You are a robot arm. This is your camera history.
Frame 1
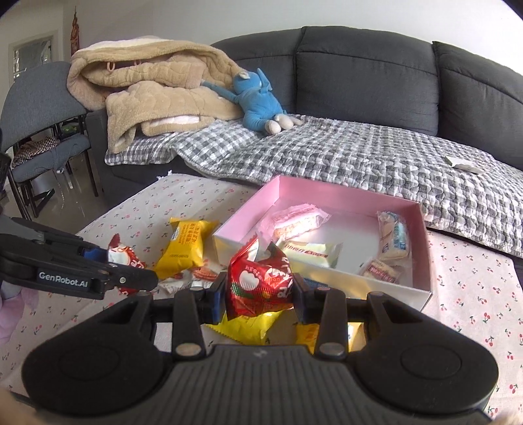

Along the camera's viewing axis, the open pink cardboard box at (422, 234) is eleven inches out.
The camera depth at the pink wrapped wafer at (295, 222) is thirteen inches.
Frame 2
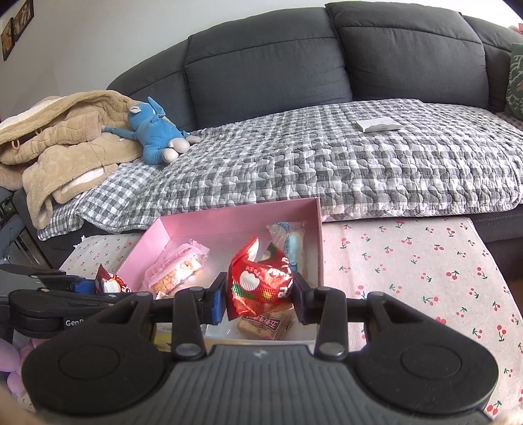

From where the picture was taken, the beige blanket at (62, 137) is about twenty-five inches away.
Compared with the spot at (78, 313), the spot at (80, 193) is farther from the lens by twenty inches.
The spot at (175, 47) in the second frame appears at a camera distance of thirty-three inches.
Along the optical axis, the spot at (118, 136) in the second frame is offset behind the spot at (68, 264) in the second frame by fourteen inches.
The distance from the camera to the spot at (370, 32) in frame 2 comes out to twenty-two inches.
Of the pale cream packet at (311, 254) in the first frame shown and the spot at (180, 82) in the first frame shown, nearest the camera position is the pale cream packet at (311, 254) in the first frame shown.
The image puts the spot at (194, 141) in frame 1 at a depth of twenty-four inches.
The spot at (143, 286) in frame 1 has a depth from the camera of seven inches.
